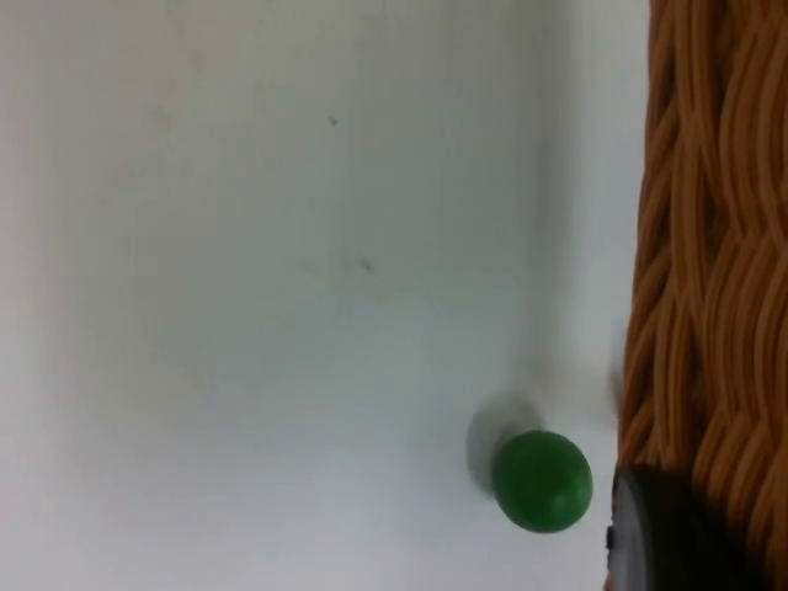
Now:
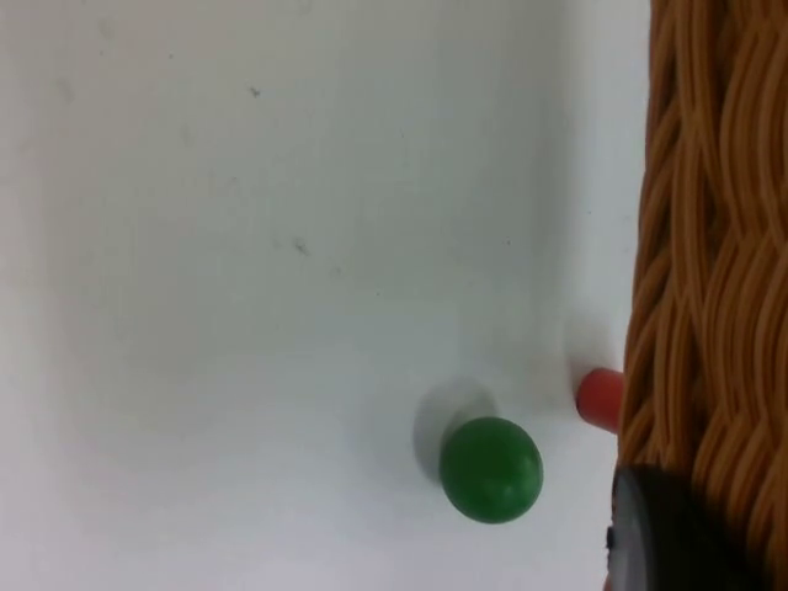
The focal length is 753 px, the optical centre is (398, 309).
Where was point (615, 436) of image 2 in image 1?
hidden
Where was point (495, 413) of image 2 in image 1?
[544, 426]
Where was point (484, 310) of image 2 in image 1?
[533, 328]
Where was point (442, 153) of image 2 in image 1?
[495, 178]
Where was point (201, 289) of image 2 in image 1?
[272, 310]
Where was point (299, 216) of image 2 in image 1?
[363, 240]
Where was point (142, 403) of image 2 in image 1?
[218, 417]
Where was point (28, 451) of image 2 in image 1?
[115, 463]
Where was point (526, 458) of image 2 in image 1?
[576, 470]
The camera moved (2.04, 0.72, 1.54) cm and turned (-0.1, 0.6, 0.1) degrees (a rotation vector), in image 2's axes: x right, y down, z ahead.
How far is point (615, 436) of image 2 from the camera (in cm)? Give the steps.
Match in image 1: hidden, so can't triangulate
Depth ≈ 37.3 cm
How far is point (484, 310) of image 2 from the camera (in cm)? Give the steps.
Match in image 1: (533, 328)
Lens distortion: small
Corrected for the turn = (533, 328) rotated by (0.1, -0.6, -0.1) degrees = (525, 326)
Parallax in x = 525 - 484 = 41 px
Pixels from centre = 525 - 398 = 127 px
Depth = (focal length × move right - pixels from centre × move ahead) / parallax = (753 × 2.04 - 127 × 1.54) / 41 = (1536.12 - 195.58) / 41 = 1340.54 / 41 = 32.7 cm
